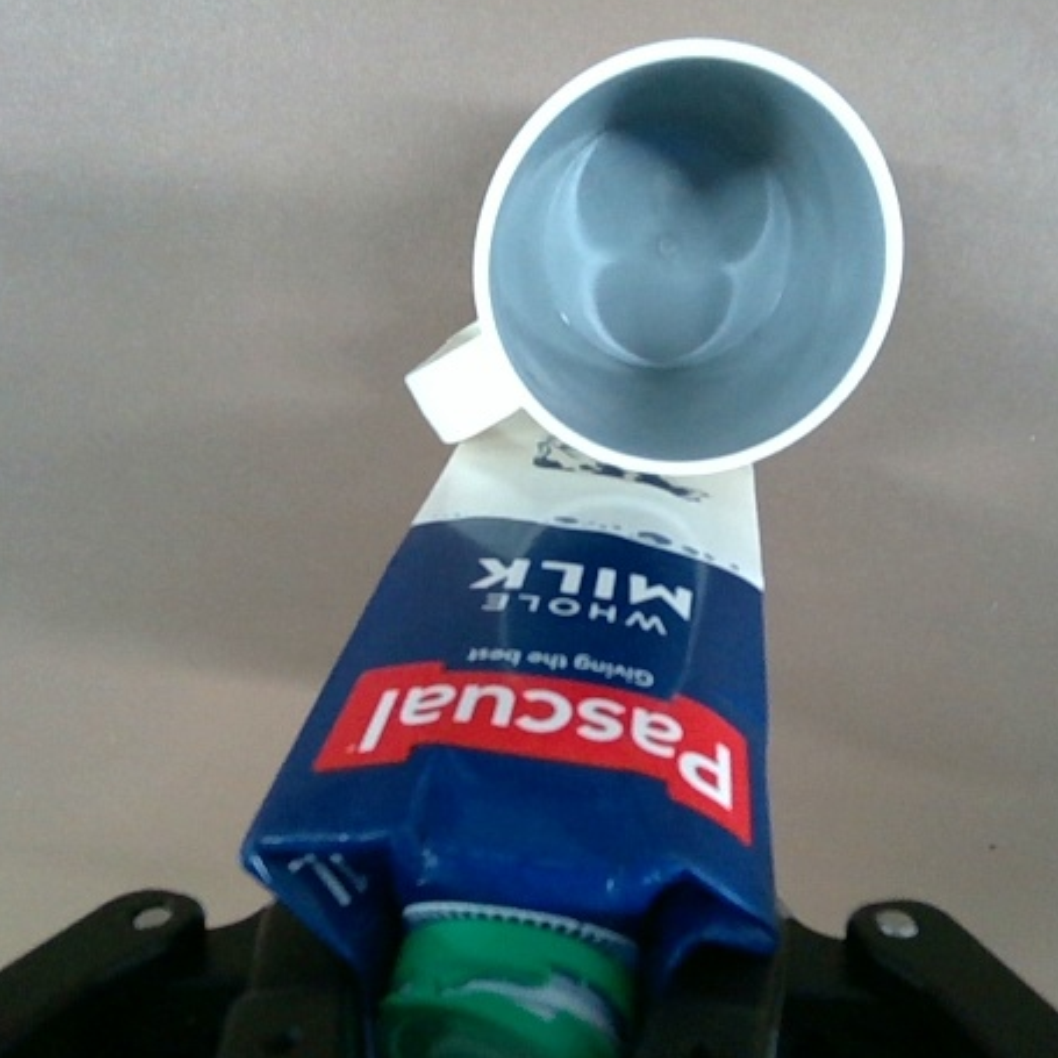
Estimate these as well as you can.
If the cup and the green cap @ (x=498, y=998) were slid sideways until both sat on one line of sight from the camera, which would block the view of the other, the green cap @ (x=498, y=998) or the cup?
the green cap

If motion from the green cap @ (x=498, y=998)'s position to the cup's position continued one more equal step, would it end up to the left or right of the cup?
right

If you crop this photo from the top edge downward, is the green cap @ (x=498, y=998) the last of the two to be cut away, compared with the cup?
yes

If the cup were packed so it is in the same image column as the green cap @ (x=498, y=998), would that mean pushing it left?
yes

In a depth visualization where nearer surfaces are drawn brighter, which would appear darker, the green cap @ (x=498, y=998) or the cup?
the cup

